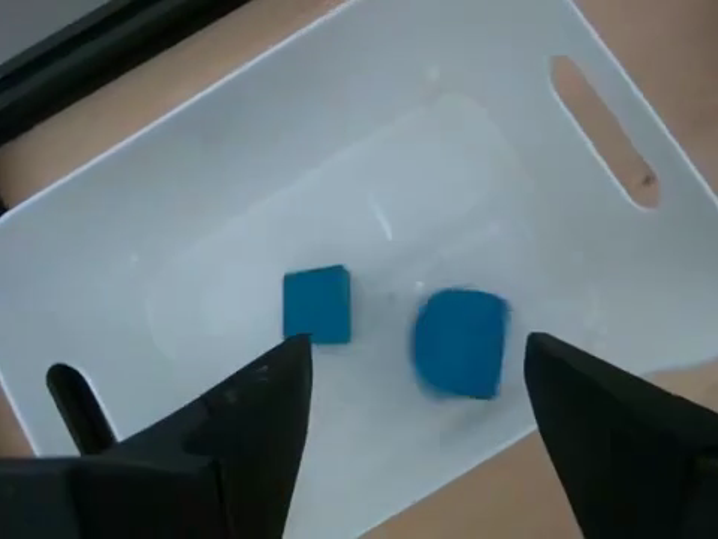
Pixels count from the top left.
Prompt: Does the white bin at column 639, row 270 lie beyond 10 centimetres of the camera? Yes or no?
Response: yes

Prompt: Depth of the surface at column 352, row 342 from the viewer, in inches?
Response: 8.1 inches

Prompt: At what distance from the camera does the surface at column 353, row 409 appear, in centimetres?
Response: 20.2 centimetres

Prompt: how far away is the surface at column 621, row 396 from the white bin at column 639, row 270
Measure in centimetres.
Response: 14.1 centimetres

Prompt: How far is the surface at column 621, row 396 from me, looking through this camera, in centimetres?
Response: 7.1 centimetres

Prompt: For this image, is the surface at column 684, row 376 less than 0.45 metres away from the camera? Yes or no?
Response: yes

